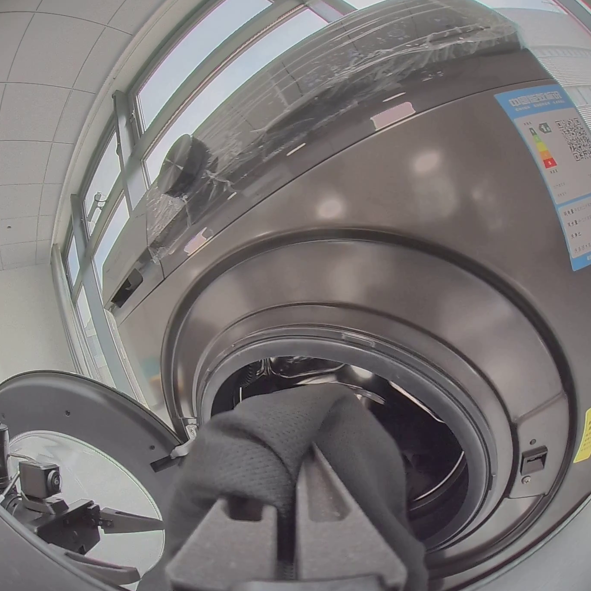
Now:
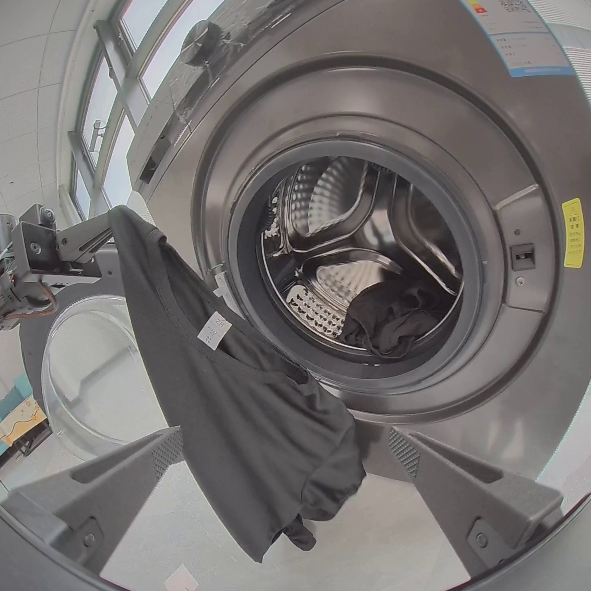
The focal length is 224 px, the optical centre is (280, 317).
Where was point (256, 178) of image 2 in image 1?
[235, 357]
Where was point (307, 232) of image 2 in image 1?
[290, 359]
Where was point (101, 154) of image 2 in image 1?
[97, 226]
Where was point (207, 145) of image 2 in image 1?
[180, 300]
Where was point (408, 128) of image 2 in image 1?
[431, 338]
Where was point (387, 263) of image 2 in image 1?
[375, 397]
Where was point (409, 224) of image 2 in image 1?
hidden
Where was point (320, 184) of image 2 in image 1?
hidden
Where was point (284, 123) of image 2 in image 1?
[273, 301]
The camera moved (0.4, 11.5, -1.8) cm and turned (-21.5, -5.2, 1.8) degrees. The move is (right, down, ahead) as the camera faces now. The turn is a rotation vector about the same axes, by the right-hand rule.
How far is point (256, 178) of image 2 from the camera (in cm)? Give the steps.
In image 1: (235, 357)
Lens distortion: too large to triangulate
Estimated depth ≈ 22.4 cm
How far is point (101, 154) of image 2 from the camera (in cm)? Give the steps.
In image 1: (97, 226)
Lens distortion: too large to triangulate
Estimated depth ≈ 146.9 cm
